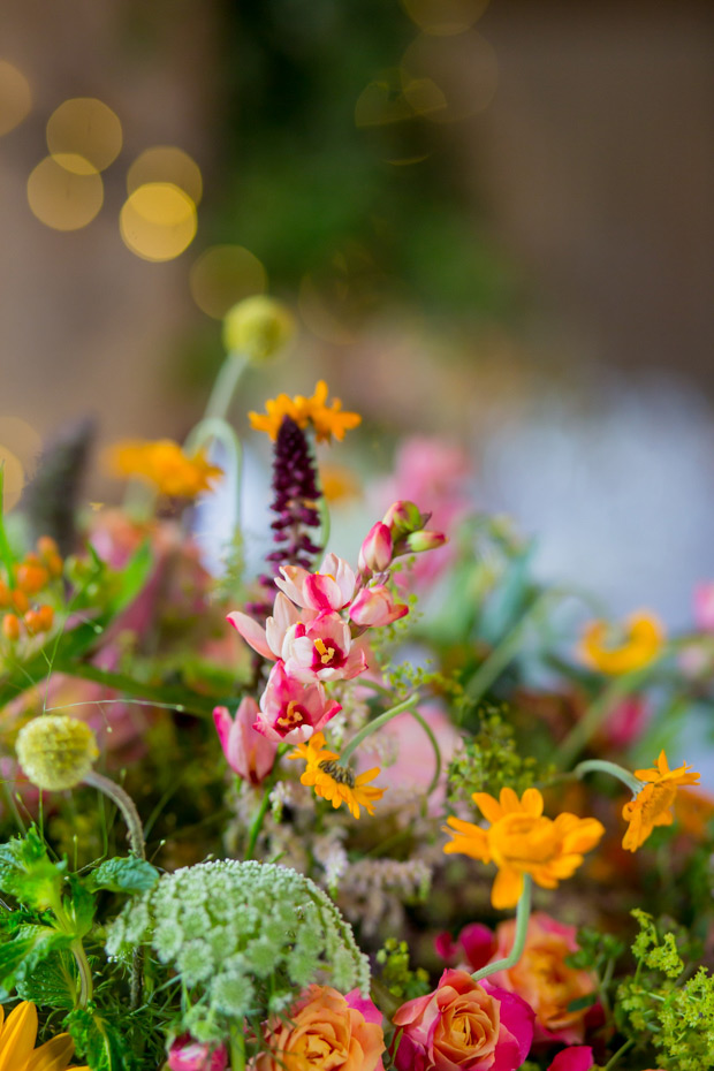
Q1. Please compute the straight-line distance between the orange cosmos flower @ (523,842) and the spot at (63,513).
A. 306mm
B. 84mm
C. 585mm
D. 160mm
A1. A

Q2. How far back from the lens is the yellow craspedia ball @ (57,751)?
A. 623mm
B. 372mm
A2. B

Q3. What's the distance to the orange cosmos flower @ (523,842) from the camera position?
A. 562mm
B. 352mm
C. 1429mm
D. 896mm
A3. B

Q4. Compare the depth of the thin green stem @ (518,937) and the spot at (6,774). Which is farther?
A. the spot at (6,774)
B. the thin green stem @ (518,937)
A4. A

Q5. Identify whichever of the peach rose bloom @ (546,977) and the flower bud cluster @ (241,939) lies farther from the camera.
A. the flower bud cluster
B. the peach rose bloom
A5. B

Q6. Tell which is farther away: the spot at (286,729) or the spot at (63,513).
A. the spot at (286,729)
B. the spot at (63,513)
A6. B

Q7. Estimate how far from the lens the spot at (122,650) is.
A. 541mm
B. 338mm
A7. A

